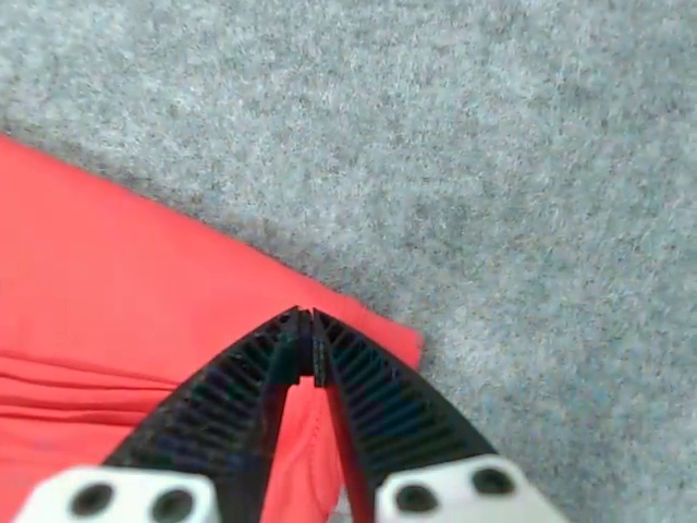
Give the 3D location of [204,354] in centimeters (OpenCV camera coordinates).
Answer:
(-4.2, 3.0, 15.1)

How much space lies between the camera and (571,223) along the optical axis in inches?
6.21

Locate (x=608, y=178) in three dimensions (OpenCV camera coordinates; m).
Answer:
(0.083, -0.024, 0.156)

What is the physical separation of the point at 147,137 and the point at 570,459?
17.6 centimetres

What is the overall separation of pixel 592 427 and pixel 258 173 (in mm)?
141

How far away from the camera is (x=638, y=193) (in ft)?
0.51

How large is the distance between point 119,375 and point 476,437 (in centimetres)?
11.3

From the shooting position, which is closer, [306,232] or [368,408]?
[368,408]

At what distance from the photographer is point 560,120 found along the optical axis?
15.3 cm

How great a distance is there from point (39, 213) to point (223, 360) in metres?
0.08

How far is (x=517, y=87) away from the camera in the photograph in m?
0.15

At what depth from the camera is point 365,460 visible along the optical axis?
0.277 feet

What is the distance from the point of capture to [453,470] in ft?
0.26

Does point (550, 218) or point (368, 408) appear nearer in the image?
point (368, 408)

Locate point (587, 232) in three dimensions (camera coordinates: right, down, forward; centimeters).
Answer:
(7.8, -0.7, 15.8)

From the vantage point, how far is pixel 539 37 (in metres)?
0.15

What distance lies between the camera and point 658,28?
0.15 meters

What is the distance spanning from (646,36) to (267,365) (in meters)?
0.15

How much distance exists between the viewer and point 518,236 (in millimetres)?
158
